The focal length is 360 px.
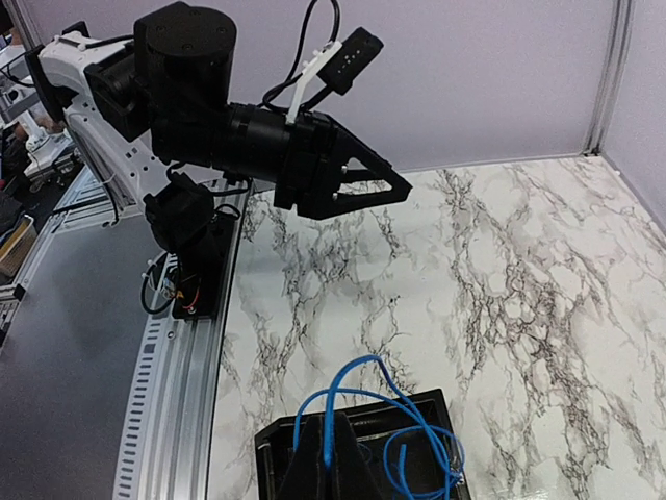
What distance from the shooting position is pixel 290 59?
51.7cm

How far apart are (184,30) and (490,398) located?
41.8cm

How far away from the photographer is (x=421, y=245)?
48.6 cm

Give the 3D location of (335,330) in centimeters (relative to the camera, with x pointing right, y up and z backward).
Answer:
(1.3, -9.9, -42.0)

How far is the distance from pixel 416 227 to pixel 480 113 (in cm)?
27.4

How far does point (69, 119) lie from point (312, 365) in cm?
45.7

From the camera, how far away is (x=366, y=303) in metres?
0.438

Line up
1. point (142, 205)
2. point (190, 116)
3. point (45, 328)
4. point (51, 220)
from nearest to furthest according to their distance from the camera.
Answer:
point (190, 116) < point (142, 205) < point (45, 328) < point (51, 220)

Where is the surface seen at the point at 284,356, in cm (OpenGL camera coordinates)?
(-4.7, -12.8, -40.6)

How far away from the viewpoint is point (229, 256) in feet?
1.749

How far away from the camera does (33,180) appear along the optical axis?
97.7 centimetres

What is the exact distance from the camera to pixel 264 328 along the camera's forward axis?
17.21 inches

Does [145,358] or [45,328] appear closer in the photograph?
[145,358]

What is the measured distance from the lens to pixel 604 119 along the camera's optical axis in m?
0.542

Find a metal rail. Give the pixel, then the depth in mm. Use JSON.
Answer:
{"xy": [167, 375], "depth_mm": 409}

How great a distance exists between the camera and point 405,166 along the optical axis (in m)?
0.670

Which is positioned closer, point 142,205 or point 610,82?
point 142,205

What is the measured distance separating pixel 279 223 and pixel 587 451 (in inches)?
20.56

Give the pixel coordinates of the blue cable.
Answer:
(366, 388)
